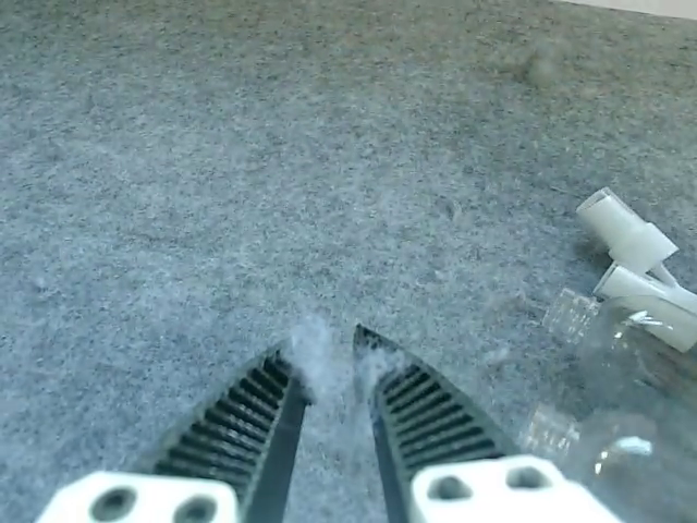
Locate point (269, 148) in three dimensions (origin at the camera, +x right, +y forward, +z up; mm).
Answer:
(-44, 275, 62)

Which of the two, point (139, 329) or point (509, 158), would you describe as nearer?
point (139, 329)

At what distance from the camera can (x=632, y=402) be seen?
0.192 m

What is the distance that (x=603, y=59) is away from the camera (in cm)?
32.9

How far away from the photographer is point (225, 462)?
0.086 metres

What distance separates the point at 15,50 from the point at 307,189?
239mm

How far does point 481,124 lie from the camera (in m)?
0.289

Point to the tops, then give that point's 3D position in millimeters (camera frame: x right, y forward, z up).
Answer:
[621, 223], at (119, 216, 16)

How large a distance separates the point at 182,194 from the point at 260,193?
0.040 metres

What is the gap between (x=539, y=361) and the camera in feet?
0.661

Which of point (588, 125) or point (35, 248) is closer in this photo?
point (35, 248)

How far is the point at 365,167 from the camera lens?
0.267 m

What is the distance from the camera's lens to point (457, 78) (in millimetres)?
316

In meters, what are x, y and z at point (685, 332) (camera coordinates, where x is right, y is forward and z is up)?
(0.144, 0.210, -0.031)

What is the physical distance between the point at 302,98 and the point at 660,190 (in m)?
0.206

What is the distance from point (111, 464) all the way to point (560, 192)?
238 mm

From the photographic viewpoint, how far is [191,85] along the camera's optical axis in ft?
1.010

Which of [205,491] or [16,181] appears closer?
[205,491]
